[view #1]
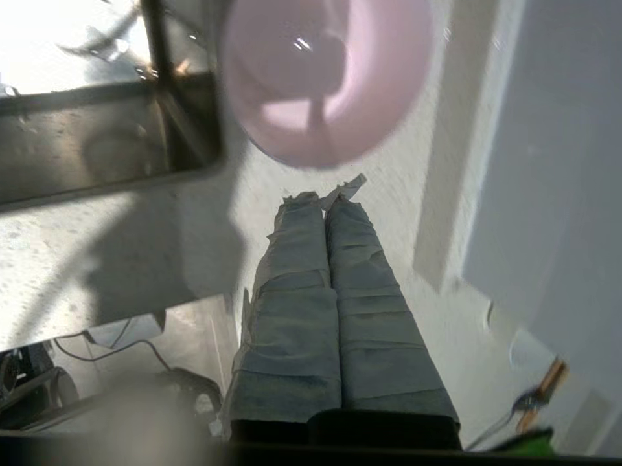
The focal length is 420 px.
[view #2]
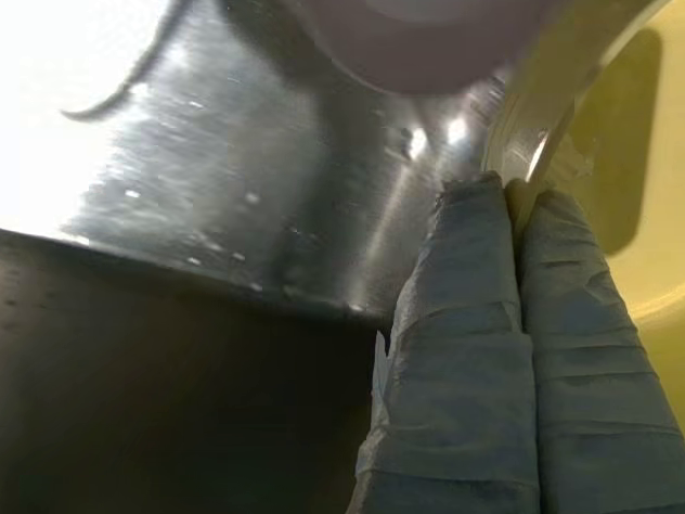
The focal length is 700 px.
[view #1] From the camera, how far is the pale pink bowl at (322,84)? Around 27.3 centimeters.
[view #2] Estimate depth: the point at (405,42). Around 34.4 centimeters.
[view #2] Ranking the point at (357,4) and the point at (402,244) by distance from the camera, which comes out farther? The point at (402,244).
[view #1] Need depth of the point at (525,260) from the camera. Around 29.5 centimeters.
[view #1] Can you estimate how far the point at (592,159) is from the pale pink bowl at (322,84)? Around 16.1 centimeters.
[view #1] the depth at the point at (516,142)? Around 28.4 centimeters.
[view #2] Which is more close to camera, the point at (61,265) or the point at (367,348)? The point at (61,265).
